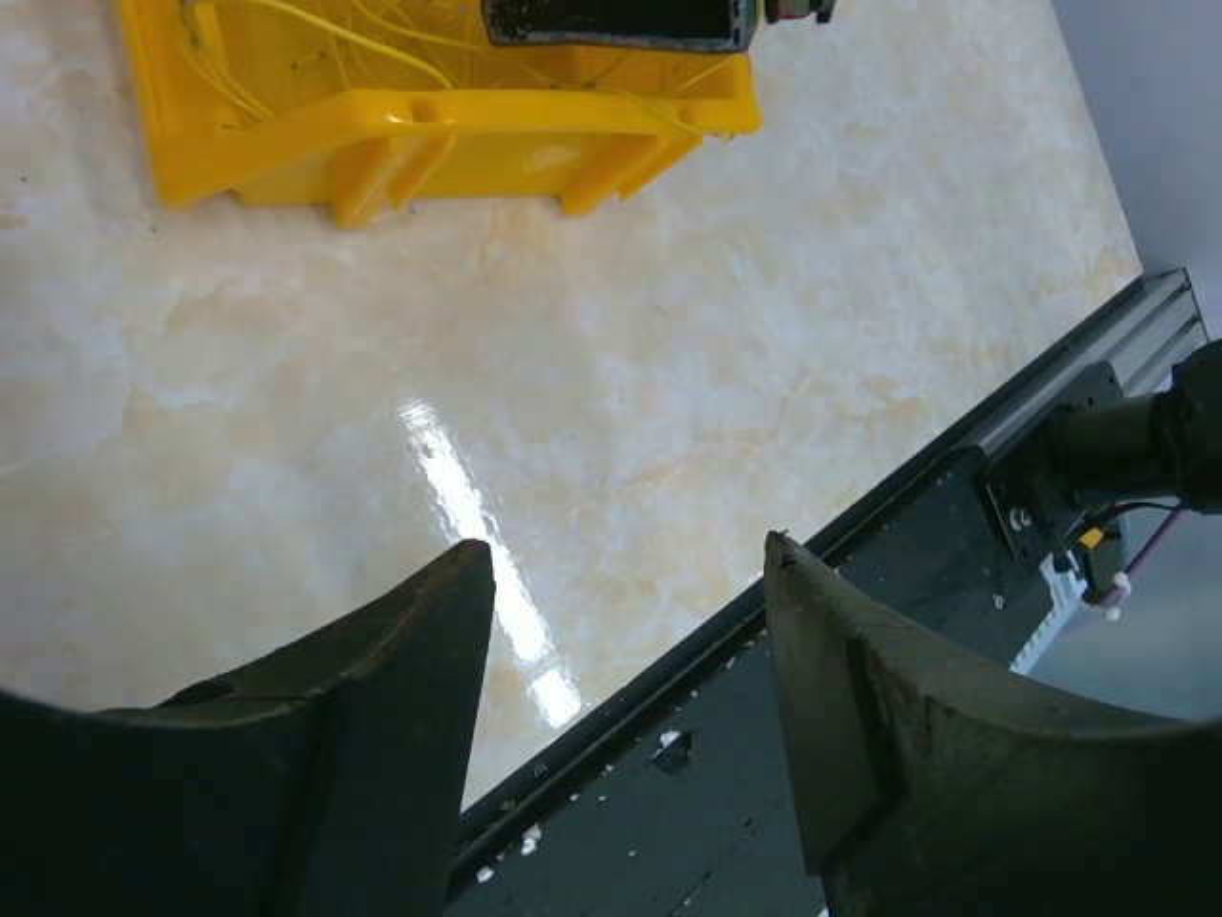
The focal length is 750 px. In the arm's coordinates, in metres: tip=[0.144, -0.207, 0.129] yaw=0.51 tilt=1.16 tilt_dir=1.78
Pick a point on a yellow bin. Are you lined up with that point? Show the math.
Yellow bin: pixel (358, 106)
Where the gripper would land, going straight down: (426, 576)
Offset right in the picture ≈ -0.051 m
Offset up in the picture ≈ 0.106 m
Picture right, in the arm's axes = (cos(yaw), sin(yaw)) = (cos(0.51), sin(0.51)) = (0.873, 0.488)
Picture up, in the arm's axes = (-sin(yaw), cos(yaw)) = (-0.488, 0.873)
Move = offset right * picture right + offset up * picture up = -0.051 * (0.873, 0.488) + 0.106 * (-0.488, 0.873) = (-0.096, 0.068) m
New position = tip + move = (0.144, -0.207) + (-0.096, 0.068) = (0.048, -0.139) m
Length of the move = sqrt((-0.096)^2 + 0.068^2) = 0.118 m
Lined up (within 0.02 m)? 0.118 >= 0.02, so no
